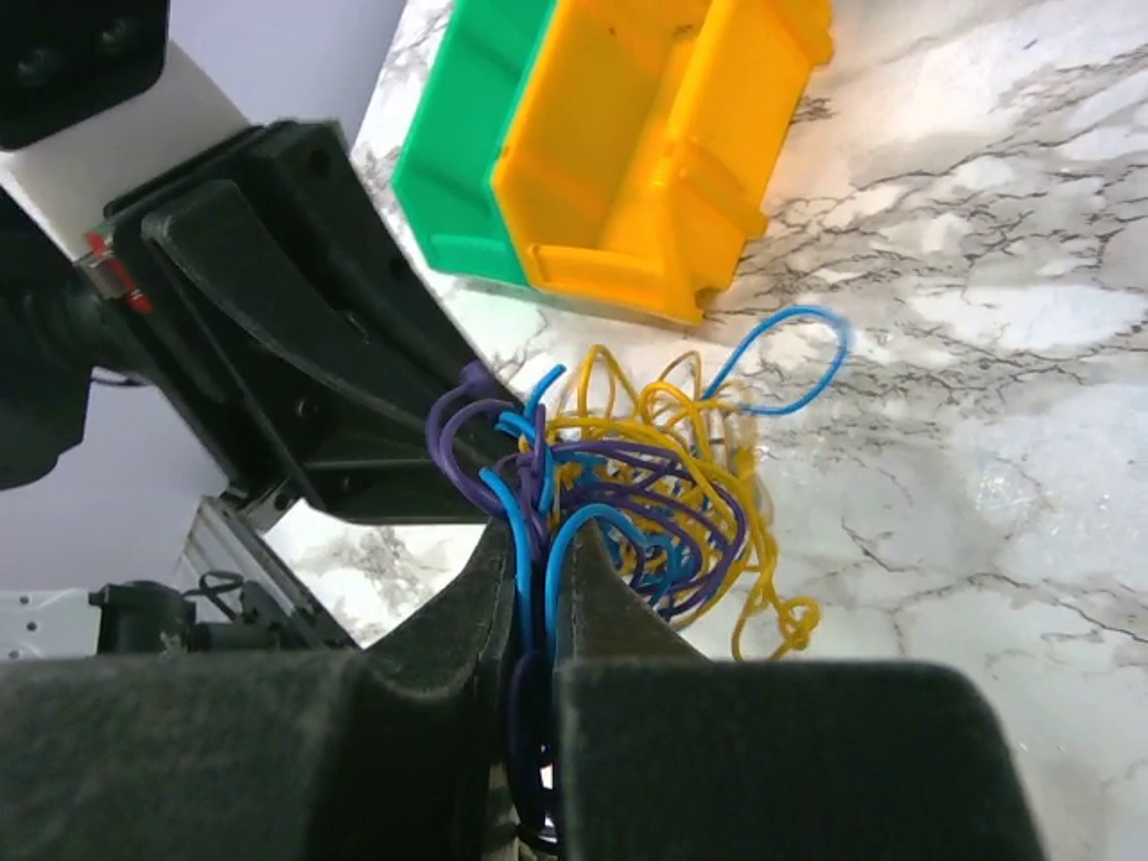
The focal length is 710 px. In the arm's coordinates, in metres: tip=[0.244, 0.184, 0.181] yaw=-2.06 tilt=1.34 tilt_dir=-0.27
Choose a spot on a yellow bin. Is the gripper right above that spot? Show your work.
Yellow bin: pixel (675, 144)
Going straight down, the gripper lands at: (870, 606)
Error right in the picture ≈ -0.016 m
Error up in the picture ≈ 0.175 m
Picture right, in the arm's axes = (cos(yaw), sin(yaw)) = (cos(-2.06), sin(-2.06)) = (-0.470, -0.883)
Picture up, in the arm's axes = (-sin(yaw), cos(yaw)) = (0.883, -0.470)
Move = error right · picture right + error up · picture up = -0.016 · (-0.470, -0.883) + 0.175 · (0.883, -0.470) = (0.162, -0.068) m
Target = tip + move = (0.244, 0.184) + (0.162, -0.068) = (0.406, 0.116) m
Distance to move = √(0.162² + (-0.068)²) = 0.176 m
Lined up (within 0.02 m)? 0.176 ≥ 0.02, so no
